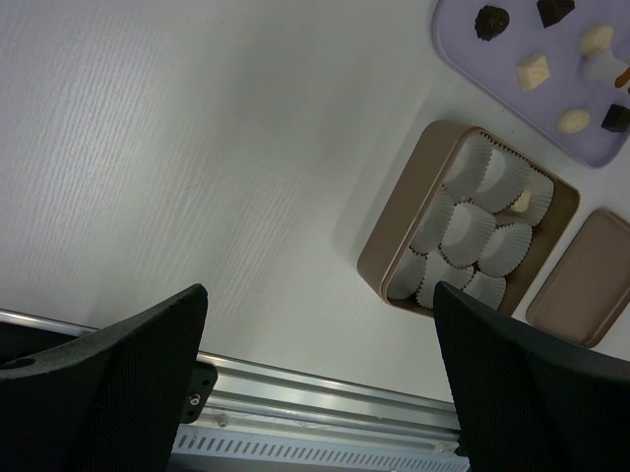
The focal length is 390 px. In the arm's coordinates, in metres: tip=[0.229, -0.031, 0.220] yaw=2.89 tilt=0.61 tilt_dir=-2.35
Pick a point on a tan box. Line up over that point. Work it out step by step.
Tan box: pixel (389, 265)
Going straight down, the gripper lands at: (237, 179)
Offset right in the picture ≈ 0.127 m
Offset up in the picture ≈ -0.082 m
Picture right, in the arm's axes = (cos(yaw), sin(yaw)) = (cos(2.89), sin(2.89)) = (-0.969, 0.249)
Picture up, in the arm's axes = (-sin(yaw), cos(yaw)) = (-0.249, -0.969)
Move = offset right × picture right + offset up × picture up = 0.127 × (-0.969, 0.249) + (-0.082) × (-0.249, -0.969) = (-0.103, 0.111) m
Goal = tip + move = (0.229, -0.031) + (-0.103, 0.111) = (0.126, 0.080) m
Length of the move = √((-0.103)² + 0.111²) = 0.151 m
Lined up before the move (within 0.02 m)? 0.151 ≥ 0.02, so no
